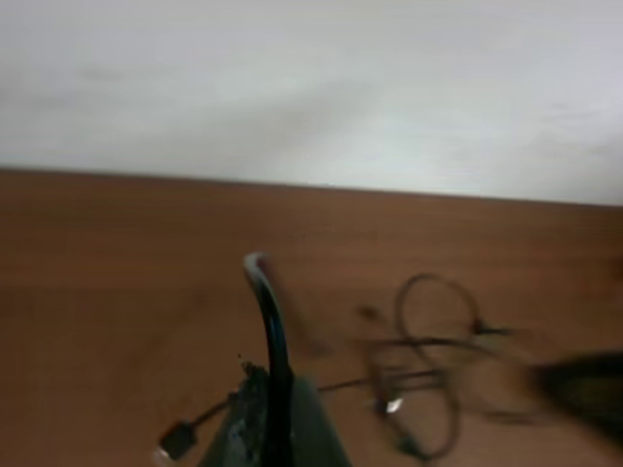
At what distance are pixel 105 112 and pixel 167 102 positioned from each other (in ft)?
0.230

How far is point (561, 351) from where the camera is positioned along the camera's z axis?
2.241 ft

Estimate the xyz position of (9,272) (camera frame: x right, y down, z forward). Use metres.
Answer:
(-0.332, 0.043, 0.523)

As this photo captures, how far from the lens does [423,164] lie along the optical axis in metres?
0.678

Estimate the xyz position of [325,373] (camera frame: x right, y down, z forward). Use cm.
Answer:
(1.5, 16.2, 57.3)

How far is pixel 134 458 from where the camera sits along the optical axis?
478 mm

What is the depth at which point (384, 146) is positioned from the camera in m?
0.632

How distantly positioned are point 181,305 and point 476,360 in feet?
1.234

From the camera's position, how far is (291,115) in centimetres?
56.2

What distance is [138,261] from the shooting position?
571mm

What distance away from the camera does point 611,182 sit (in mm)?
776

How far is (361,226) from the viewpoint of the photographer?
684 mm

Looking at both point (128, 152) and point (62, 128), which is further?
point (128, 152)

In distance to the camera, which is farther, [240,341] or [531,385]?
[531,385]

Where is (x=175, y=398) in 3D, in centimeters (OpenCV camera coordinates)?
(-14.4, 17.3, 51.4)

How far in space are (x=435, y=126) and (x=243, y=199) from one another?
0.854ft

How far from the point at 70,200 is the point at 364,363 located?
404 mm

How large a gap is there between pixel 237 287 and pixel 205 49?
273mm

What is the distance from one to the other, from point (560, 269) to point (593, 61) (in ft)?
1.076

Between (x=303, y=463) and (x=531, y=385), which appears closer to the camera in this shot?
(x=303, y=463)

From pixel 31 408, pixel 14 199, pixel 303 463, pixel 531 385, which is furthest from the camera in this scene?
pixel 531 385

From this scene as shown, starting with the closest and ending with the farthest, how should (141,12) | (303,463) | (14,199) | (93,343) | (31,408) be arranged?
(303,463) → (141,12) → (31,408) → (93,343) → (14,199)

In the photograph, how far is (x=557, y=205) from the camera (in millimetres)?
814
